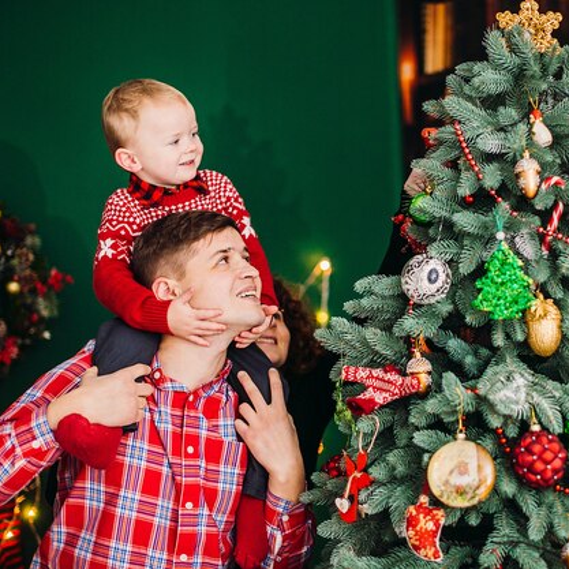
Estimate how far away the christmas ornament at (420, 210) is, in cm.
152.1
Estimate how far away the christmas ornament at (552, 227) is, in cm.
143.9
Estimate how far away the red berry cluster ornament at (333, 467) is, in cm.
161.4
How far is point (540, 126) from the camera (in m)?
1.456
